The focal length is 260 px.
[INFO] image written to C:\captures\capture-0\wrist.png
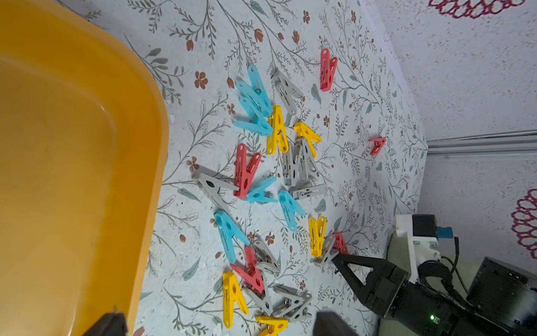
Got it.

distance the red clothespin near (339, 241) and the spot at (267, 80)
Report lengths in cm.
~28.9 cm

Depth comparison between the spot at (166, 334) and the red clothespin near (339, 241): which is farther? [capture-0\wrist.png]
The red clothespin near (339, 241)

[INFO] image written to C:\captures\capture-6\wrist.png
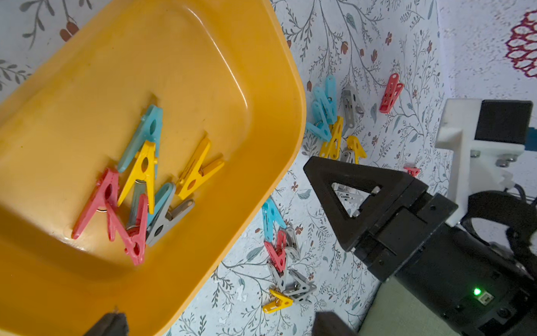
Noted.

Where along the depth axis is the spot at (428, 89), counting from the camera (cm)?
~57.0 cm

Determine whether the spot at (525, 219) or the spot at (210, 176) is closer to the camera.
The spot at (525, 219)

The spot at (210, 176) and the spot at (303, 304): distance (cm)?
~31.7 cm

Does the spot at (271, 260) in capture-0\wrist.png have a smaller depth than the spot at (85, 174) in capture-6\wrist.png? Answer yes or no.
No

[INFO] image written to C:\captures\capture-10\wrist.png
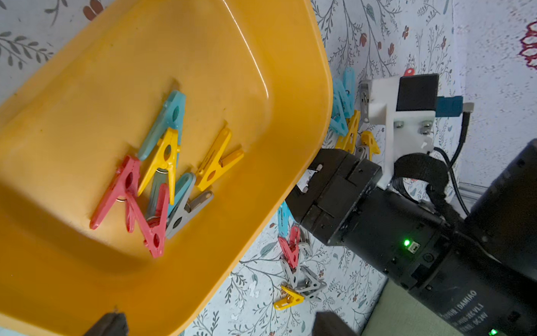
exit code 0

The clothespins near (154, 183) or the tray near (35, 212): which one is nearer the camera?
The tray

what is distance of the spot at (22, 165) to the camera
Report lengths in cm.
~13.0 cm

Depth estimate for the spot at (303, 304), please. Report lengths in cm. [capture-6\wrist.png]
~44.5 cm

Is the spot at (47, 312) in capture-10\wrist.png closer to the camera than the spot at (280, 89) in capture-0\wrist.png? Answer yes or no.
Yes

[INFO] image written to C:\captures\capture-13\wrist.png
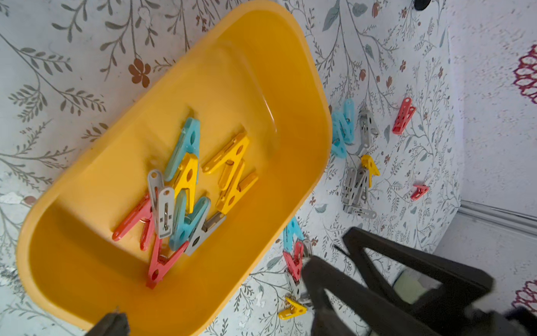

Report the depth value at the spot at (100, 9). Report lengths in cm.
~16.3 cm

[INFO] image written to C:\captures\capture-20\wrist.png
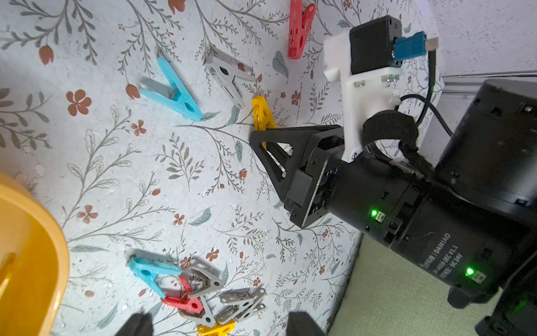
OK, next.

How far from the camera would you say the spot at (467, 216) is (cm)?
~17.8 cm

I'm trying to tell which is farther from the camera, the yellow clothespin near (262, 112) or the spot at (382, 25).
The yellow clothespin near (262, 112)

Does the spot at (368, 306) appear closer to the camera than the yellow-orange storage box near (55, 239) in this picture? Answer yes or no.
No

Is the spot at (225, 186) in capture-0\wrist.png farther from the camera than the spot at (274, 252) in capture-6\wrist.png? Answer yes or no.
No

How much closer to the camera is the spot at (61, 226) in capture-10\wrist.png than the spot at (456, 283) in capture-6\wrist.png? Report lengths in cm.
2.8 cm

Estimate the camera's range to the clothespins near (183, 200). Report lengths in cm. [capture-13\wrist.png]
~21.9 cm

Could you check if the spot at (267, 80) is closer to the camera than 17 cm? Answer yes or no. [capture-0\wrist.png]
No

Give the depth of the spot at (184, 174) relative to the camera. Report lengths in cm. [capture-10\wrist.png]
~20.9 cm

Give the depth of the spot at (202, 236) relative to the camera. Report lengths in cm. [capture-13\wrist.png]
~24.4 cm

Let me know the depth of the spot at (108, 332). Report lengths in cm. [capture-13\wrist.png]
~7.2 cm

